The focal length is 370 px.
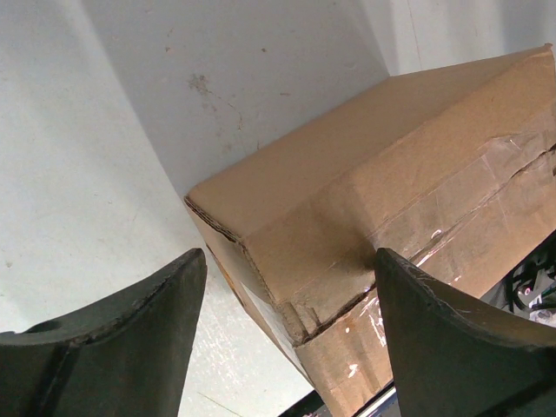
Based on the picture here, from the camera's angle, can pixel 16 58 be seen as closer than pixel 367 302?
No

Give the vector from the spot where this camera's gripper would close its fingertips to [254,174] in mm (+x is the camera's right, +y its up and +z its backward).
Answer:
(-16, 36, -46)

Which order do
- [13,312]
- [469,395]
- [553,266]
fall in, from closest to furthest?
[469,395] → [13,312] → [553,266]

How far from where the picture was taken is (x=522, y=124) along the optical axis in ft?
0.559

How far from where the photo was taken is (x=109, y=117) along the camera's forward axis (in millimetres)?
201

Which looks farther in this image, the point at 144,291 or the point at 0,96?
the point at 0,96

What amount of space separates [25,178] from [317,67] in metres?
0.181

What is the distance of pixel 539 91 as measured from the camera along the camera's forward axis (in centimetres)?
17.2

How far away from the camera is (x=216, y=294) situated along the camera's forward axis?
25.8 centimetres

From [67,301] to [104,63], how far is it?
132 mm

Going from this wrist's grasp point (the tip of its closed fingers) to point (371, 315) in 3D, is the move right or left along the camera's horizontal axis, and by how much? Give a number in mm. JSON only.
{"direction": "right", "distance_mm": 34}

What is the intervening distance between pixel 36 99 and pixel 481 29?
0.328 metres

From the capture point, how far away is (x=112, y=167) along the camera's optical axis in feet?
0.682

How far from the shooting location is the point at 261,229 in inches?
5.02

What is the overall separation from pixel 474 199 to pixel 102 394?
16.0cm

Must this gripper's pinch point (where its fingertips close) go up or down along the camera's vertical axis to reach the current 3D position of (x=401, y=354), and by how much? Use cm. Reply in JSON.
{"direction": "down", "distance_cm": 2.5}

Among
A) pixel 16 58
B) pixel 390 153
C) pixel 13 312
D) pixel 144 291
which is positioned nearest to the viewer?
pixel 144 291

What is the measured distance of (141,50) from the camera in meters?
0.199

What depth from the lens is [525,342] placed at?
0.175 ft

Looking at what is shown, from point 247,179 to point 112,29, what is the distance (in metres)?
0.101

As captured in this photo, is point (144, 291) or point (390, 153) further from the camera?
point (390, 153)

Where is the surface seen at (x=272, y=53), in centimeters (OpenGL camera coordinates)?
(-0.3, 9.6, -23.1)

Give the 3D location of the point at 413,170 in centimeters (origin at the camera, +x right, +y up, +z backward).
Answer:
(5.5, 1.5, -14.9)

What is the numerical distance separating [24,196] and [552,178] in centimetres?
27.2

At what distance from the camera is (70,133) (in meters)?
0.195

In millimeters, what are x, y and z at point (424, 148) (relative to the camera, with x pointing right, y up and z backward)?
(60, 24, -149)

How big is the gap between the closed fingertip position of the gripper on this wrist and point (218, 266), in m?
0.111
